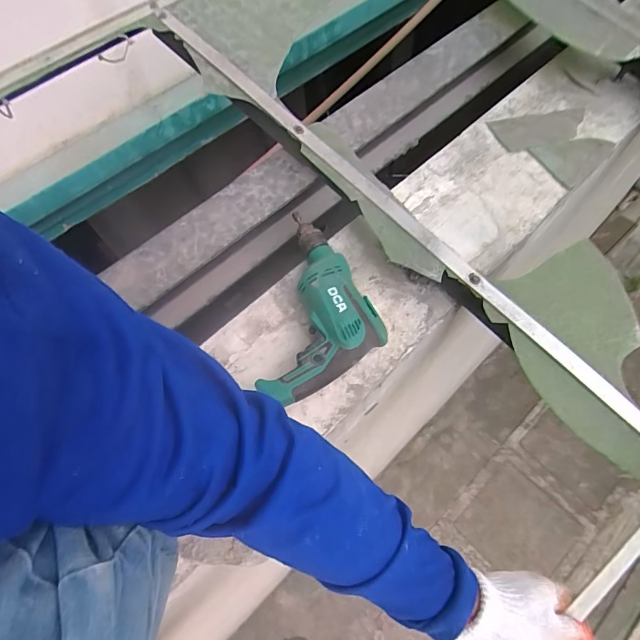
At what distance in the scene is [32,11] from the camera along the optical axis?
1.202 meters

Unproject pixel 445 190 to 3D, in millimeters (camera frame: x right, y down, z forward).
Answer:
(225, -233, 726)

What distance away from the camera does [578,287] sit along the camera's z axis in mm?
573

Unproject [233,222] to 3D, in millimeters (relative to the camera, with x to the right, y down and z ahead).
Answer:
(-143, -161, 669)

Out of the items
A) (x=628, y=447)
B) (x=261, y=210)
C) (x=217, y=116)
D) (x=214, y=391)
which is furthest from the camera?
(x=217, y=116)

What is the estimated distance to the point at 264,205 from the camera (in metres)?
0.675

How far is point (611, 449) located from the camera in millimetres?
501

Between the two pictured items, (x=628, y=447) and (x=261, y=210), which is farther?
(x=261, y=210)

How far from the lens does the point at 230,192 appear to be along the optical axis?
0.702 m

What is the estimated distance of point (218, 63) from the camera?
2.456 ft

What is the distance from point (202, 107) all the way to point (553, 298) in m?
1.317

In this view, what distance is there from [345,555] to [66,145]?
151.0 centimetres

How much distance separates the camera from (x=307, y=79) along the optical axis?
5.767 feet

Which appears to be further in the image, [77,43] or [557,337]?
[77,43]

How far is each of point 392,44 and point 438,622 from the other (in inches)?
59.73

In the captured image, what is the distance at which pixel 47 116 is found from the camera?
129.0cm

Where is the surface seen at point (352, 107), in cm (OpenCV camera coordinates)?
(6.1, -40.3, 77.1)

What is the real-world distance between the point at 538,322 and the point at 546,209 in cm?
25.8

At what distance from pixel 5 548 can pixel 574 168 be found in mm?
903

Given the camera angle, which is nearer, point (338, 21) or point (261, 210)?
point (261, 210)

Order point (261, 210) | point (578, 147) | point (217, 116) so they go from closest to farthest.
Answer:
point (261, 210)
point (578, 147)
point (217, 116)

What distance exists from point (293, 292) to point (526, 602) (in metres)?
0.467

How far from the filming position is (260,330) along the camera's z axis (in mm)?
629
